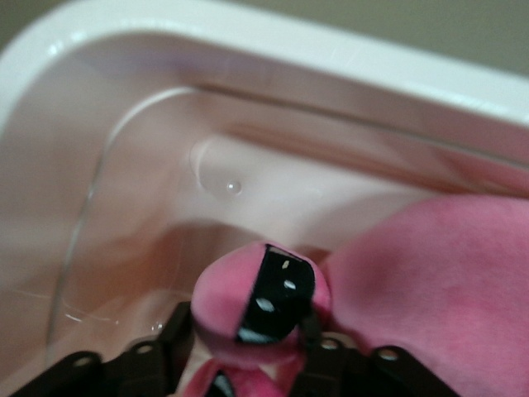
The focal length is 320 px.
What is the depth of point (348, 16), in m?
0.22
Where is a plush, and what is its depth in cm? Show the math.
Location: (252, 297)
Endpoints: (199, 334), (323, 277)
Size in pixels = √((323 - 199)² + (334 - 277)²) = 136 px
True size ≈ 6.3 cm
Distance = focal length · true size / size in pixels = 320 · 6.3 / 136 = 14.8 cm
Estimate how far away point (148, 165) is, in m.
0.19
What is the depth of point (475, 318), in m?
0.14
